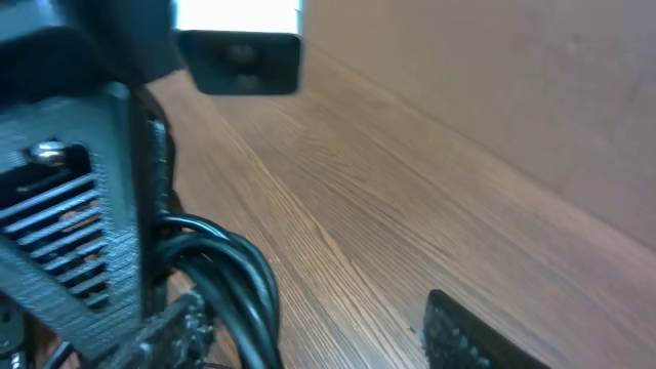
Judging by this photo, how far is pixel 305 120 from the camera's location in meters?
0.71

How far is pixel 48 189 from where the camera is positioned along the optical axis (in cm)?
9.8

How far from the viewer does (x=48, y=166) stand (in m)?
0.10

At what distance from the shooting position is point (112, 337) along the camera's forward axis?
94 millimetres

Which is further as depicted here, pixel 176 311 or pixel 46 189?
pixel 46 189

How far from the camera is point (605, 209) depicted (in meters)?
0.52

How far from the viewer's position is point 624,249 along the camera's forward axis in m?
0.49

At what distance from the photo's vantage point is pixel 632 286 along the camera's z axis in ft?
1.46

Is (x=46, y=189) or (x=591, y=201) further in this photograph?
(x=591, y=201)

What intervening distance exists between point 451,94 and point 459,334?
0.68 meters

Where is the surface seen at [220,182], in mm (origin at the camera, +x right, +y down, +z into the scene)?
(-179, 1, 571)

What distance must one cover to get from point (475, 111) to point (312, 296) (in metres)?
0.48

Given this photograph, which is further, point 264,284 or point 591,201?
point 591,201

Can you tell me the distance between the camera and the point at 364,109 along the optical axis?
75.2cm

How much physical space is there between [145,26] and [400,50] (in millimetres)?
708

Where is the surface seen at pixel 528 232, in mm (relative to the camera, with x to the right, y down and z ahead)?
(313, 77, 509)

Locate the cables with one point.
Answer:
[247,287]

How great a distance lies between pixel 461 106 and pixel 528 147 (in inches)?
5.86
